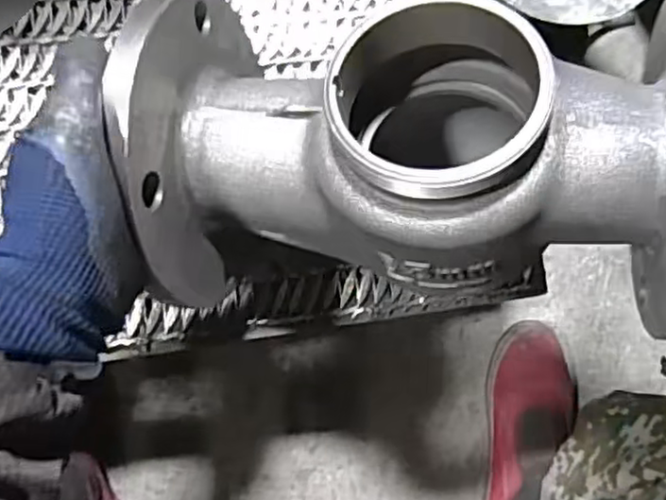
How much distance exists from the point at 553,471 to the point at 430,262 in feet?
1.073

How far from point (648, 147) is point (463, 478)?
0.468 meters

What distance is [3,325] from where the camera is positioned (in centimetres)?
26.8

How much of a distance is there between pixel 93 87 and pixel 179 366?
0.418 metres

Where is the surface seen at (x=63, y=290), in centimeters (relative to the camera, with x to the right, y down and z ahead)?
(-10.4, 1.6, 27.9)

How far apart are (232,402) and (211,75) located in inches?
15.30

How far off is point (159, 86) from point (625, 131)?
21.9 centimetres

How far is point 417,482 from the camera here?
2.191 ft

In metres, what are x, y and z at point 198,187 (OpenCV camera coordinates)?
(-0.067, -0.032, 0.356)

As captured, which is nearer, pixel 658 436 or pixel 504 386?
pixel 658 436

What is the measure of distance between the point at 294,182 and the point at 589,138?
14.4cm

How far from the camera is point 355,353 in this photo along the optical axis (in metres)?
0.673

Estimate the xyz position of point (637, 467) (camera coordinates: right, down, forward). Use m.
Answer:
(0.220, 0.157, 0.465)

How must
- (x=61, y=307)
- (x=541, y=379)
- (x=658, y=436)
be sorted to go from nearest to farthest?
(x=61, y=307) < (x=658, y=436) < (x=541, y=379)

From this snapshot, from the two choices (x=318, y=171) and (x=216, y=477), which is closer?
(x=318, y=171)

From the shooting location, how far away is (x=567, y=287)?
0.681m

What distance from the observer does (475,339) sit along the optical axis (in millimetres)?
669

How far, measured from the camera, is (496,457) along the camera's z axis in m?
0.630

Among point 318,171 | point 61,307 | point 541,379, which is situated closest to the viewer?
point 61,307

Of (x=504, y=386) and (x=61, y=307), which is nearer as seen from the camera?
(x=61, y=307)

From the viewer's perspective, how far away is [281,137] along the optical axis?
13.28 inches

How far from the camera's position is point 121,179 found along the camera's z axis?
0.306m

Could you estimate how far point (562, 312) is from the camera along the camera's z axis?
679 millimetres
